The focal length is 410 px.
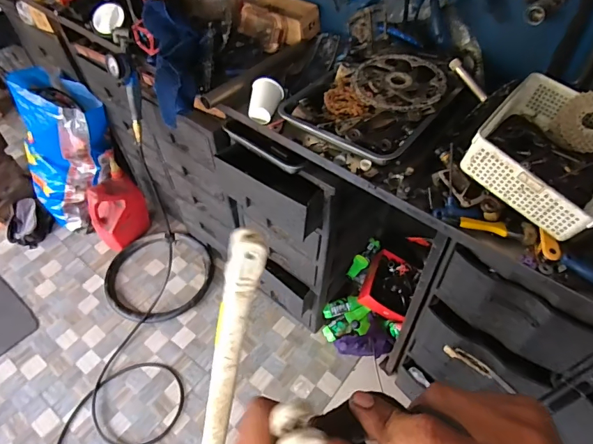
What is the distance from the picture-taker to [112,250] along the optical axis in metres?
1.743

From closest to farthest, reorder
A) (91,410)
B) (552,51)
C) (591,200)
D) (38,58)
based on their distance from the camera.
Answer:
(591,200) → (552,51) → (91,410) → (38,58)

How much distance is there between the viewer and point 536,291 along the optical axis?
0.706m

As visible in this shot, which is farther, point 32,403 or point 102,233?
point 102,233

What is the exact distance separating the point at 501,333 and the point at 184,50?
97.9cm

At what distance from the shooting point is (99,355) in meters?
1.468

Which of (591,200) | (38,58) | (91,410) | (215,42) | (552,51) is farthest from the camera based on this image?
(38,58)

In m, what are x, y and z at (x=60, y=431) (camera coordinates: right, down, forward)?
(-0.732, 0.657, 1.331)

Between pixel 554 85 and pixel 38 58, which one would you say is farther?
pixel 38 58

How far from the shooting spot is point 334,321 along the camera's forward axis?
4.687ft

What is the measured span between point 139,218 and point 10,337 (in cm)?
59.2

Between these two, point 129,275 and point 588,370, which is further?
point 129,275

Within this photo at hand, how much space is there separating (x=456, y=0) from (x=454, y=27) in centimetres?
6.7

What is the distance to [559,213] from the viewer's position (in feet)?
2.137

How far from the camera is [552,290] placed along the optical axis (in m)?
0.678

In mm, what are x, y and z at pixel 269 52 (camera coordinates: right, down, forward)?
(-71, -457, 1115)

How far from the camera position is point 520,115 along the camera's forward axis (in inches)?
33.82

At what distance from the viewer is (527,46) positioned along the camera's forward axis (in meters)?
0.831

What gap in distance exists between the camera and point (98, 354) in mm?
1471

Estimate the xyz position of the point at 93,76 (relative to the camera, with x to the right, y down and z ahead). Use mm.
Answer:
(-680, -488, 1428)

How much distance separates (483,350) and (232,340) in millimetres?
710

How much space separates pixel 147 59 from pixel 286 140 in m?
0.465

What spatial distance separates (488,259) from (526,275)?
72mm
